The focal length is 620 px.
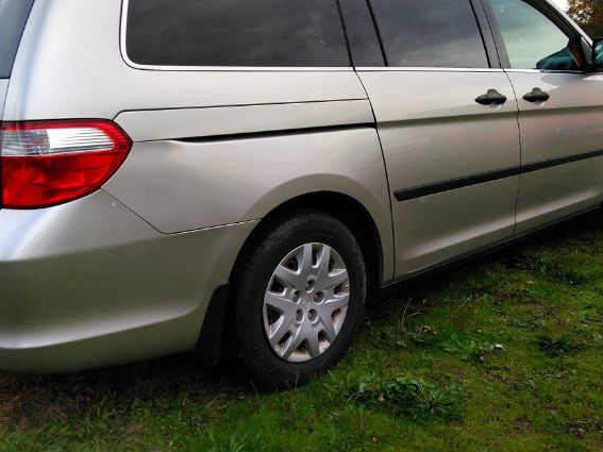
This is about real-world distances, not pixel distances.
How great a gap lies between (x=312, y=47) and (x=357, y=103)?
0.30m

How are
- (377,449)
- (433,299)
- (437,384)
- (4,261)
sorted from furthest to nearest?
(433,299), (437,384), (377,449), (4,261)

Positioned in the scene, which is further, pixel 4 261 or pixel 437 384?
pixel 437 384

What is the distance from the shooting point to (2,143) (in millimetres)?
1746

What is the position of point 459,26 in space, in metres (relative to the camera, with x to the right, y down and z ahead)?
(0.84, -1.06, 3.25)

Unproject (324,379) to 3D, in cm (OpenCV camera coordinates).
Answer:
(9, 62, 254)

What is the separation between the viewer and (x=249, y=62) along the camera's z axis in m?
2.23

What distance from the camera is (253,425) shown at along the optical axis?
2209 mm

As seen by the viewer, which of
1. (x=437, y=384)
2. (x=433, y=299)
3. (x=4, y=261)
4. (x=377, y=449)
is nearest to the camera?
(x=4, y=261)

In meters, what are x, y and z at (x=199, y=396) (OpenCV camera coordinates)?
(-0.40, 0.66, 2.44)

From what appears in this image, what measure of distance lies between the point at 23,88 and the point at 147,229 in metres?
0.55

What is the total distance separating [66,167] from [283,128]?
802 mm

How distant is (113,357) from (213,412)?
20.4 inches

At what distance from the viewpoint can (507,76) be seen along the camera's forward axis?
3392 millimetres

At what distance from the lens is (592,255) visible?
4.15 m

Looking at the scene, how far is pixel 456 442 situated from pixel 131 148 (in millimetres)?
1465

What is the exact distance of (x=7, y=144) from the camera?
1741 mm

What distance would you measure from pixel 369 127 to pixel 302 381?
107 cm

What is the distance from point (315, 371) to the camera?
8.26 ft

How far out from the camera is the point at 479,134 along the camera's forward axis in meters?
3.13

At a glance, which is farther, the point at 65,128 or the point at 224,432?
the point at 224,432

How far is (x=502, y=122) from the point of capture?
328cm

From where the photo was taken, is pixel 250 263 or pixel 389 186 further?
pixel 389 186
